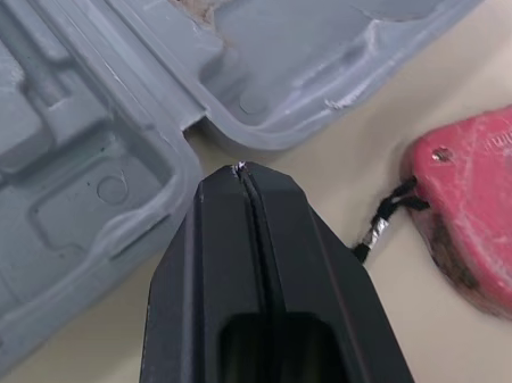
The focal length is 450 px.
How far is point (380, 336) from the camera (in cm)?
5.8
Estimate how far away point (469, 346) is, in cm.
11.3
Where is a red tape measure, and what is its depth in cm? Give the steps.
Location: (495, 208)
Edge pixels: (479, 115), (479, 309)
Size in pixels = 309 - 115 = 194 px
Actual size ≈ 5.2 cm
Depth = focal length × actual size / size in pixels = 450 × 5.2 / 194 = 12.1 cm
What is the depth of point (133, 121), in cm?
10.8
